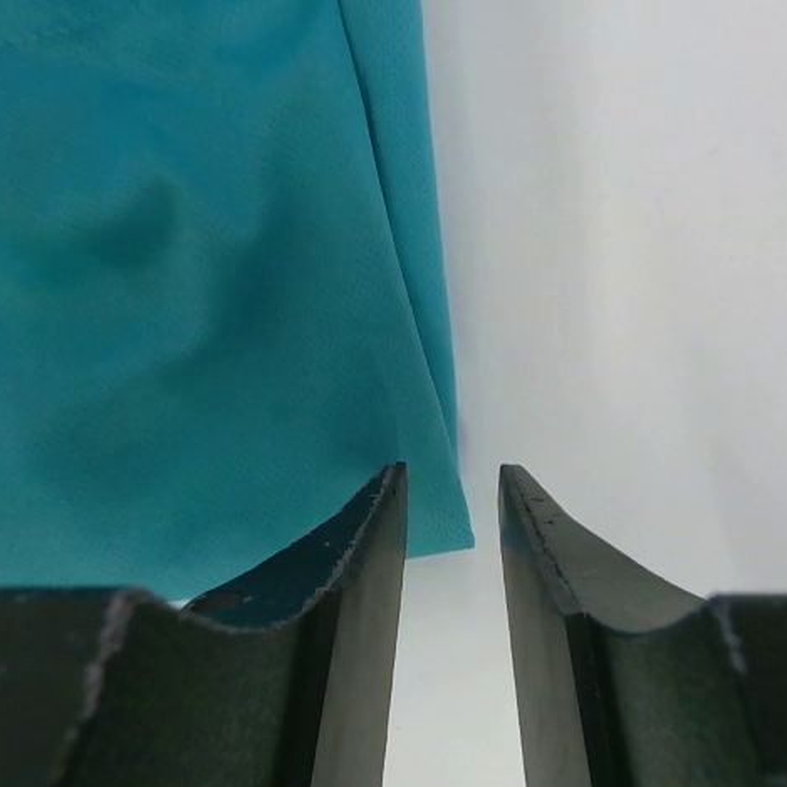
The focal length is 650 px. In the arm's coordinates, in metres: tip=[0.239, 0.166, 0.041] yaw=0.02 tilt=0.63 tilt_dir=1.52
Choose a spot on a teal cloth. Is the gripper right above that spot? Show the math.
Teal cloth: at (183, 323)
Where the gripper would land: (442, 448)
Error right in the picture ~ -0.061 m
Error up in the picture ~ 0.033 m
Picture right, in the arm's axes = (cos(yaw), sin(yaw)) = (cos(0.02), sin(0.02)) = (1.000, 0.020)
Picture up, in the arm's axes = (-sin(yaw), cos(yaw)) = (-0.020, 1.000)
Move = error right * picture right + error up * picture up = -0.061 * (1.000, 0.020) + 0.033 * (-0.020, 1.000) = (-0.062, 0.032) m
Target = tip + move = (0.239, 0.166) + (-0.062, 0.032) = (0.177, 0.198) m
Distance to move = sqrt((-0.062)**2 + 0.032**2) = 0.070 m
Lined up (within 0.02 m)? 0.070 >= 0.02, so no
